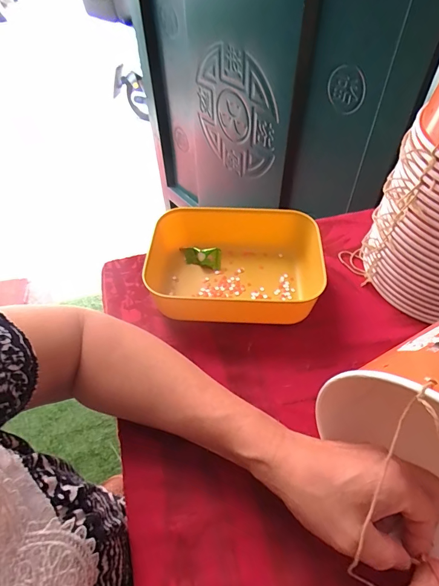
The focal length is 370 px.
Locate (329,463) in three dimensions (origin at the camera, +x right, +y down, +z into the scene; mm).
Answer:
(75, 117, 253)

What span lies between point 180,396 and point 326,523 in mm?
134

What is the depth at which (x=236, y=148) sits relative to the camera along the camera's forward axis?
84.8cm

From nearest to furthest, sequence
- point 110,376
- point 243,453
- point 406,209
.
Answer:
1. point 243,453
2. point 110,376
3. point 406,209

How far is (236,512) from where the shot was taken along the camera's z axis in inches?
11.91

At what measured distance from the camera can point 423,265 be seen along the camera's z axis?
1.273 ft

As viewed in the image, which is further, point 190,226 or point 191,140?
point 191,140

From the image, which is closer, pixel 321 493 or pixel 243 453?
pixel 321 493

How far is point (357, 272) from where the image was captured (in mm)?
465

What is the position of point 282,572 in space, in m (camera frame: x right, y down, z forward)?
(0.047, 0.209, 0.276)

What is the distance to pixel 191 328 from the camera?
0.41m

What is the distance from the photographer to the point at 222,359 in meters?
0.39

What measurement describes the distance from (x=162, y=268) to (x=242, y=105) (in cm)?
50.4

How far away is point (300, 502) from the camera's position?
24.8 cm

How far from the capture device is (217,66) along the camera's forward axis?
2.502ft

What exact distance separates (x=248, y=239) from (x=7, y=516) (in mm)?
368

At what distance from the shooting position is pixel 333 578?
0.885 feet

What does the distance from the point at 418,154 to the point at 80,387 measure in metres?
0.36

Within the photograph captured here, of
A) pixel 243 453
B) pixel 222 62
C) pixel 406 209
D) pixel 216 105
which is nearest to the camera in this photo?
pixel 243 453

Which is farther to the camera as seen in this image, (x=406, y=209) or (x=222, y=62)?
(x=222, y=62)

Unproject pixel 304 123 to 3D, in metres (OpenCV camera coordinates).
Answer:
(0.156, -0.310, 0.677)

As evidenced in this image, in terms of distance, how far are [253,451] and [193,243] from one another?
28.1 cm

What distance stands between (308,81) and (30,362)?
595 millimetres
